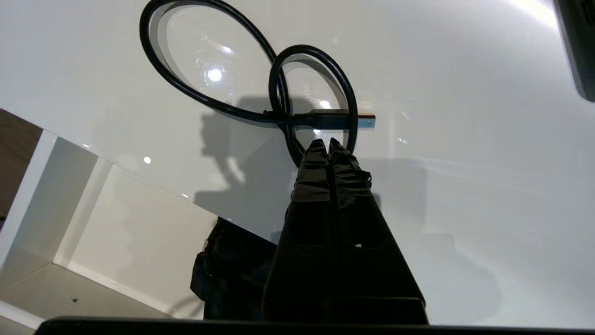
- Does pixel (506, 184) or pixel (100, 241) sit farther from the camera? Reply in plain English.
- Checking pixel (506, 184) against pixel (100, 241), the farther from the camera turns out to be pixel (100, 241).
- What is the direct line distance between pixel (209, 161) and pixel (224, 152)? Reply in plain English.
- Pixel (209, 161) and pixel (224, 152) are 1.0 cm apart.
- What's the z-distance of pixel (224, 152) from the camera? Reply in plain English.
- The distance between the camera and pixel (224, 152) comes out to 17.6 cm.
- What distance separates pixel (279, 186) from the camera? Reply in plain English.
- From where the picture was taken, pixel (279, 186) is about 17.9 cm away.
